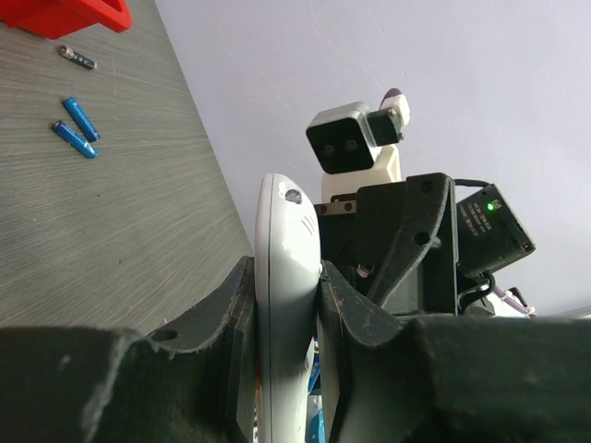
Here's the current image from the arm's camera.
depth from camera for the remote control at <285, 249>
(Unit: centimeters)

About 9.8 centimeters.

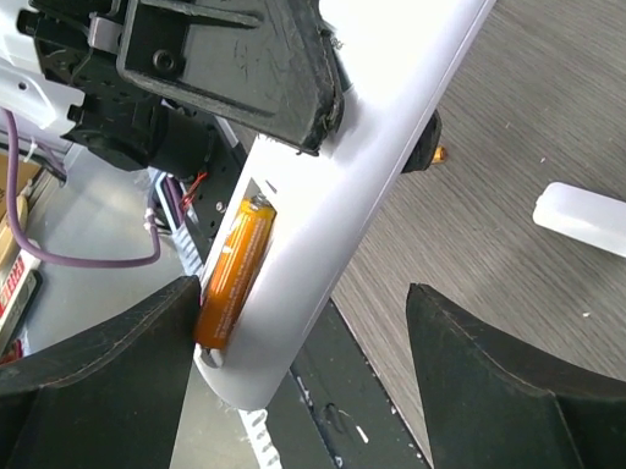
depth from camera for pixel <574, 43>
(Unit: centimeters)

About 29.1 centimeters.

